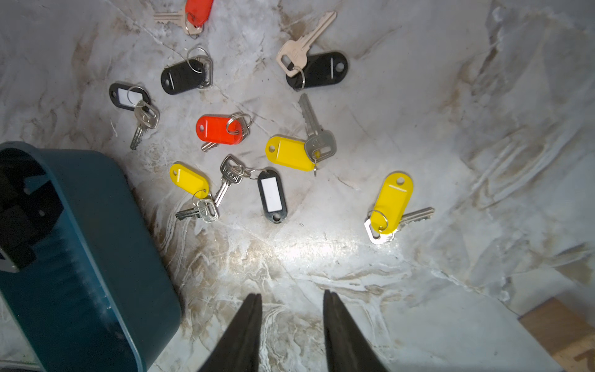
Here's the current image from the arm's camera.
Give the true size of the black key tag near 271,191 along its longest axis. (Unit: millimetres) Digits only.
49
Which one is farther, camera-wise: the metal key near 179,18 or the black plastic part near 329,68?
metal key
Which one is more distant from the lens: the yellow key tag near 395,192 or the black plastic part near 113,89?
black plastic part
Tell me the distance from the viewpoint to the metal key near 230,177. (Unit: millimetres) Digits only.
203
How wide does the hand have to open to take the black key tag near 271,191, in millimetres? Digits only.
22
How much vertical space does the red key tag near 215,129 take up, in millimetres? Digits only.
16
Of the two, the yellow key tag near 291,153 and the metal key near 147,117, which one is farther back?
metal key
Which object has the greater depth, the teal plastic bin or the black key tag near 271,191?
teal plastic bin
